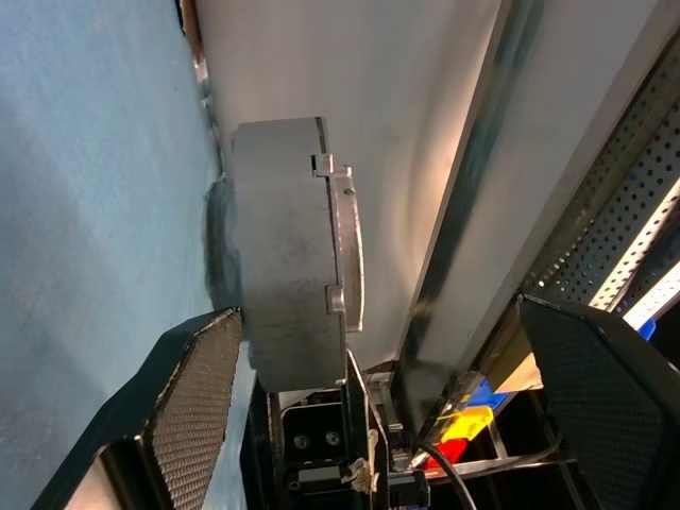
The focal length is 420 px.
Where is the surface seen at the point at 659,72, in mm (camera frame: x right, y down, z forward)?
(323, -189, 419)

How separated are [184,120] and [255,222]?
1.715 feet

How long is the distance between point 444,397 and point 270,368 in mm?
882

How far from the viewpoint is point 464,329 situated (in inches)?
32.72

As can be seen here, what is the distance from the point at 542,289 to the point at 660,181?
0.862 feet

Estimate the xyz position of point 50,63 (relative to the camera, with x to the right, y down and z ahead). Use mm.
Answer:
(-166, -112, 236)

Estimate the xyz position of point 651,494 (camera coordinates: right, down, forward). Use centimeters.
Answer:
(4.8, 3.6, 6.4)

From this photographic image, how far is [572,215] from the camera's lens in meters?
0.58

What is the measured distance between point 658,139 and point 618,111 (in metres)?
0.05

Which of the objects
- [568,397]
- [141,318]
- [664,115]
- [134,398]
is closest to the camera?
[134,398]

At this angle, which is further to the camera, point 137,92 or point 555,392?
point 137,92

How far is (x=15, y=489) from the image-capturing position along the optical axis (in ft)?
0.60

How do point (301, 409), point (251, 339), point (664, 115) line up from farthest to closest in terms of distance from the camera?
point (664, 115), point (301, 409), point (251, 339)

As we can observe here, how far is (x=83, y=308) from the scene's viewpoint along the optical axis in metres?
0.26

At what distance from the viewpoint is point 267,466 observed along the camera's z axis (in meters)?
0.14

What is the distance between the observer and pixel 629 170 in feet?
1.66

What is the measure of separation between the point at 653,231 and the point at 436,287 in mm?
470

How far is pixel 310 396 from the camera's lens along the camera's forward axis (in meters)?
0.15

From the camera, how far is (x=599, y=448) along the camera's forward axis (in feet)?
0.25

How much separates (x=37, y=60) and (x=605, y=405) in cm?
29.2

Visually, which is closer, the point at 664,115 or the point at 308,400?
the point at 308,400

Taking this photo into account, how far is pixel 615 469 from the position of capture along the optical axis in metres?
0.07
